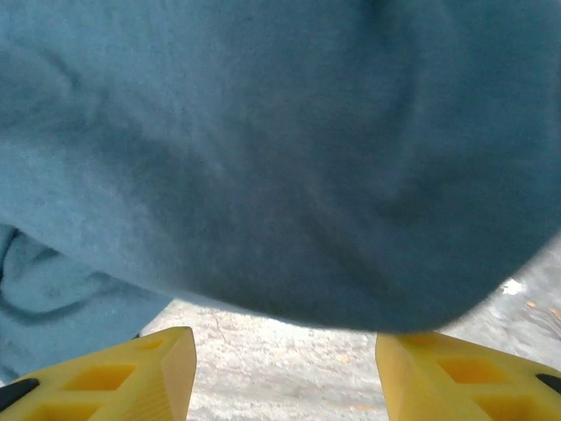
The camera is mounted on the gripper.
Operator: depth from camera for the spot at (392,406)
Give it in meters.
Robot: 0.084 m.
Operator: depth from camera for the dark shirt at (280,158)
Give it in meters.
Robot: 0.127 m.
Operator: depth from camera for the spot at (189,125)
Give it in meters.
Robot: 0.139 m.
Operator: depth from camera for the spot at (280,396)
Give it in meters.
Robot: 0.188 m.
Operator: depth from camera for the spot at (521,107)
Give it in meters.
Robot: 0.108 m.
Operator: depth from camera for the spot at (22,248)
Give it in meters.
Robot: 0.207 m.
